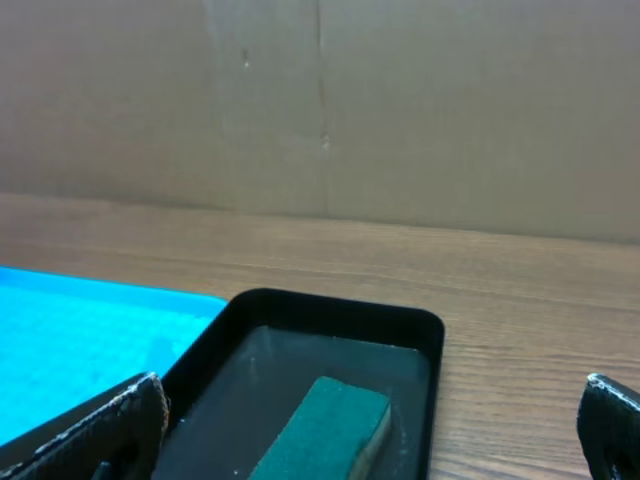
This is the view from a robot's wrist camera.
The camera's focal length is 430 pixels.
Operator: I need to know whether the tray located at (286,338) is less than 5 inches from the hand's fingertips.
[1] No
[2] Yes
Robot: 1
Operator: Must the end effector translate rightward to align with the green sponge located at (324,448)?
[1] Yes
[2] No
Robot: 2
Operator: In the gripper's own coordinates, how far up or down is the green sponge located at (324,448) from its approach axis?
[1] down by 5.9 inches
[2] up by 5.9 inches
Robot: 1
Operator: How far forward until the jaws are level with the green sponge located at (324,448)?
[1] 4.3 inches
[2] 17.8 inches
[3] 8.8 inches
Robot: 1
